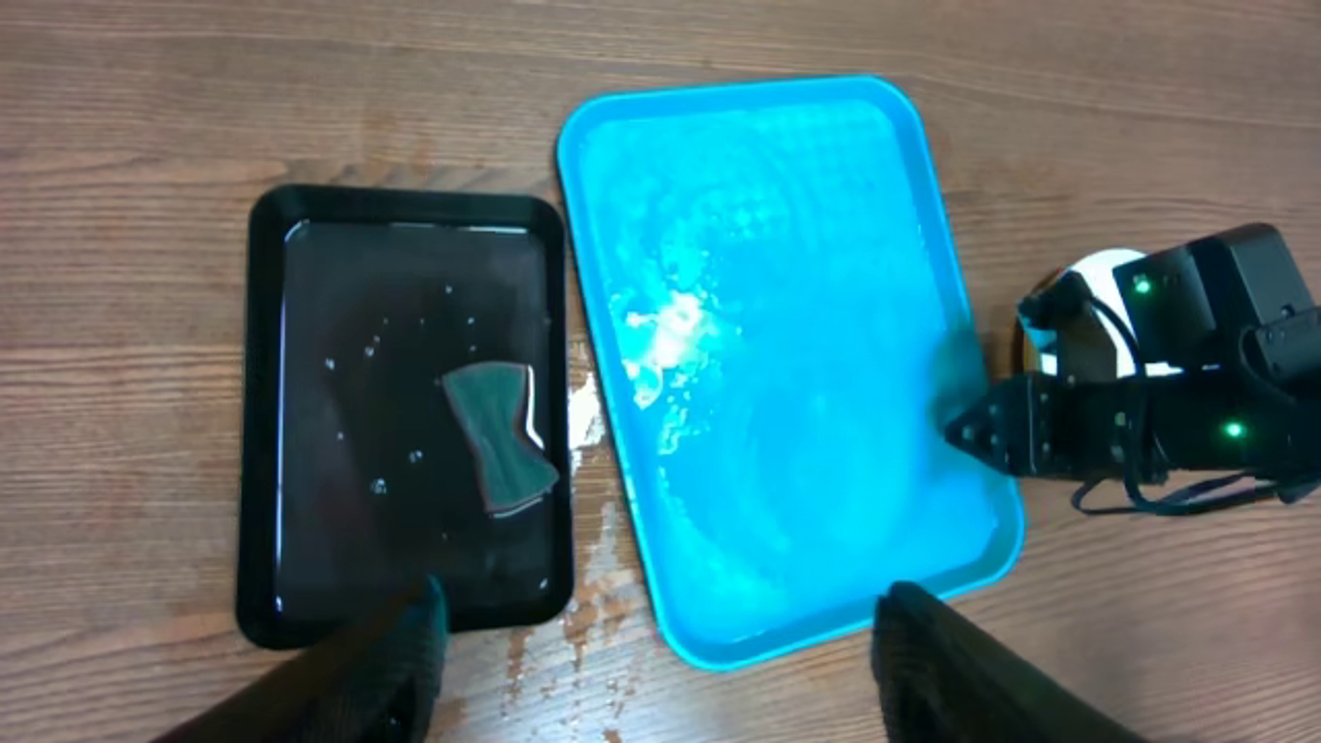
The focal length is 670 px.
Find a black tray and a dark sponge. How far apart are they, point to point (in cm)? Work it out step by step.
Black tray: at (331, 329), depth ≈ 42.9 cm
Dark sponge: at (502, 438), depth ≈ 42.3 cm
Difference in the image plane ≈ 13.2 cm
Depth difference = 42.9 - 42.3 = 0.6 cm
Total distance = sqrt(difference in the image plane^2 + depth difference^2) = sqrt(13.2^2 + 0.6^2) = 13.2 cm
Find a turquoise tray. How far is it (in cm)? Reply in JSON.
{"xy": [828, 207], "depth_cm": 53.3}
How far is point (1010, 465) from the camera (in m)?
0.435
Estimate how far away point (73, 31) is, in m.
0.419
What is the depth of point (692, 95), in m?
0.506
